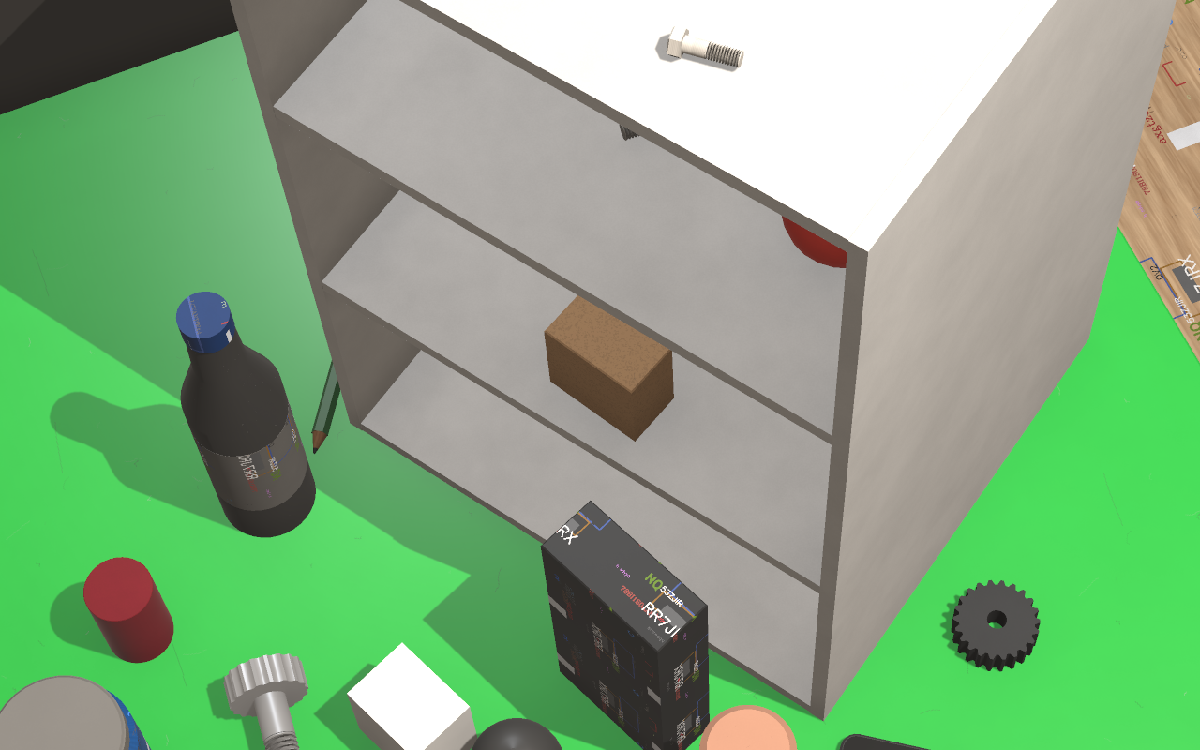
Looking through the camera, the bottle at pixel (242,423) is about one hundred forty-eight centimetres away.
Looking through the camera, the box at pixel (628,632) is about one hundred thirty-eight centimetres away.
Looking through the camera, point (85,81) is about one hundred seventy-seven centimetres away.
Looking through the camera, the gear at pixel (992,639) is about one hundred fifty-three centimetres away.
